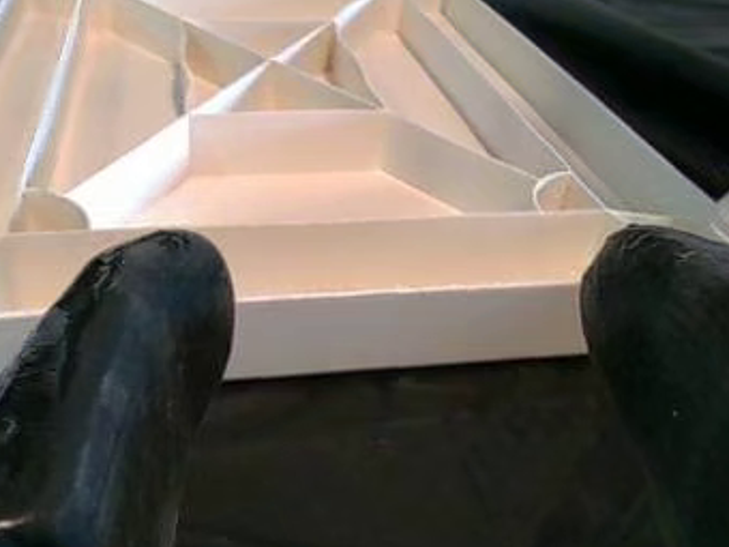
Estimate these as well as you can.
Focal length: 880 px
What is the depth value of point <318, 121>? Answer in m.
0.418 m

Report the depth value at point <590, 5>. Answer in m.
0.644 m

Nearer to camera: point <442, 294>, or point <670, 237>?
Point <670, 237>

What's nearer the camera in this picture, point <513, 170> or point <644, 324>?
Point <644, 324>

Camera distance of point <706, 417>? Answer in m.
0.076 m

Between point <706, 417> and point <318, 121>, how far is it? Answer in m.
0.356 m

